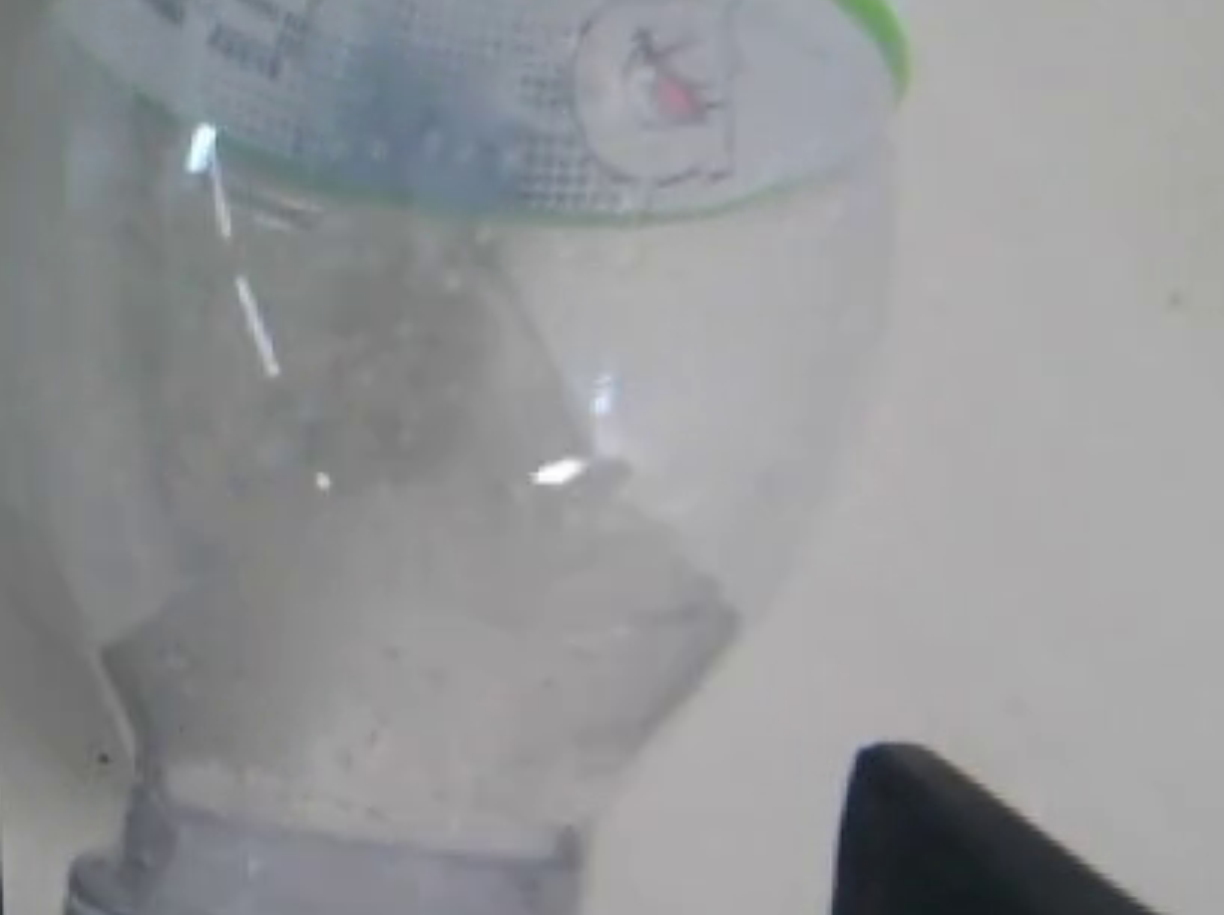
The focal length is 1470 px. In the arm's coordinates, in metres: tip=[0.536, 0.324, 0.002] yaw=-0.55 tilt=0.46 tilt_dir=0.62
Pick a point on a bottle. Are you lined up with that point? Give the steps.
Bottle: at (629, 264)
Spot straight below the gripper: (406, 829)
Offset right in the picture ≈ 0.030 m
Offset up in the picture ≈ 0.054 m
Picture right, in the arm's axes = (cos(yaw), sin(yaw)) = (cos(-0.55), sin(-0.55)) = (0.853, -0.523)
Picture up, in the arm's axes = (-sin(yaw), cos(yaw)) = (0.523, 0.853)
Move = offset right · picture right + offset up · picture up = 0.030 · (0.853, -0.523) + 0.054 · (0.523, 0.853) = (0.054, 0.030) m
New position = tip + move = (0.536, 0.324) + (0.054, 0.030) = (0.590, 0.354) m
Distance to move = √(0.054² + 0.030²) = 0.062 m
Lined up (within 0.02 m)? 0.062 ≥ 0.02, so no
